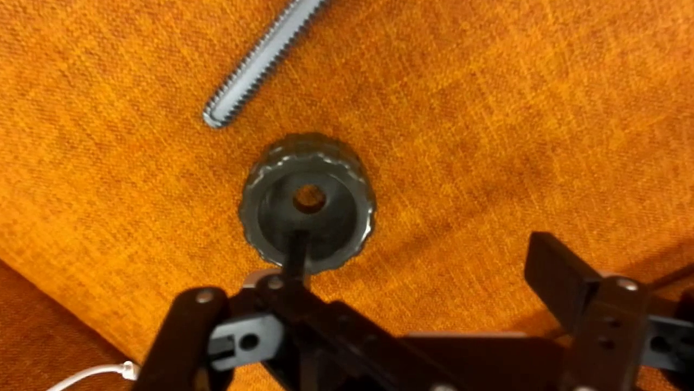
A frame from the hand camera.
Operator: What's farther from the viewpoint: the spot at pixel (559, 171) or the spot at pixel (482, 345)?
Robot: spot at pixel (559, 171)
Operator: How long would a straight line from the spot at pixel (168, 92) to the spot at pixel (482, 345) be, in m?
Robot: 0.162
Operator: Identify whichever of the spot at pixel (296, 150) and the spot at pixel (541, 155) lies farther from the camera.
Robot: spot at pixel (541, 155)
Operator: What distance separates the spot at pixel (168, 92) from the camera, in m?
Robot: 0.178
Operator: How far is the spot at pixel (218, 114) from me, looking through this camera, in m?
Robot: 0.173
